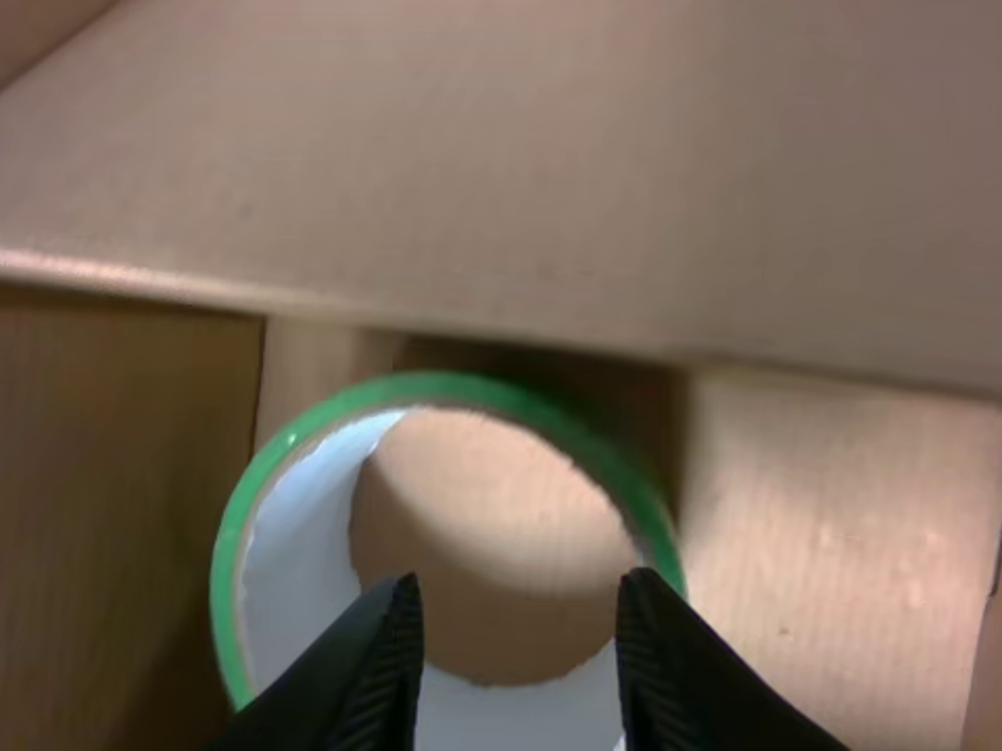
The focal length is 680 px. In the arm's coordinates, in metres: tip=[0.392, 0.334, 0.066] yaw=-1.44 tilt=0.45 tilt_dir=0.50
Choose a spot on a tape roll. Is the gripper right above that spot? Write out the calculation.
Tape roll: pixel (282, 572)
Going straight down, the gripper lands at: (571, 510)
Gap right in the picture ≈ -0.059 m
Gap up in the picture ≈ -0.008 m
Picture right, in the arm's axes = (cos(yaw), sin(yaw)) = (cos(-1.44), sin(-1.44)) = (0.130, -0.991)
Picture up, in the arm's axes = (-sin(yaw), cos(yaw)) = (0.991, 0.130)
Move = gap right × picture right + gap up × picture up = -0.059 × (0.130, -0.991) + (-0.008) × (0.991, 0.130) = (-0.016, 0.057) m
New position = tip + move = (0.392, 0.334) + (-0.016, 0.057) = (0.376, 0.391) m
Length of the move = √((-0.016)² + 0.057²) = 0.059 m
Lined up (within 0.02 m)? 0.059 ≥ 0.02, so no
